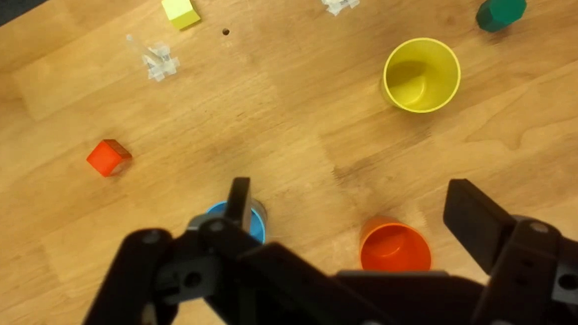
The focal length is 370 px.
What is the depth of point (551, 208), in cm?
45.1
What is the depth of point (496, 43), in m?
0.450
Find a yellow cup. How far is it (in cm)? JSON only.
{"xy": [422, 70], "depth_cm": 45.6}
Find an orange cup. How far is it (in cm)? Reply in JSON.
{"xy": [393, 245], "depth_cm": 47.1}
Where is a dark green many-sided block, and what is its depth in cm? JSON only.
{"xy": [502, 10], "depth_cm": 41.2}
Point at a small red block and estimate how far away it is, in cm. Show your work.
Location: (109, 157)
Edge pixels: (96, 146), (122, 169)
Size in pixels = √((122 - 96)² + (169 - 146)²) = 35 px
Physical size ≈ 4.4 cm
Depth = focal length × physical size / size in pixels = 370 × 4.4 / 35 = 46.5 cm
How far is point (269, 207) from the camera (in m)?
0.490
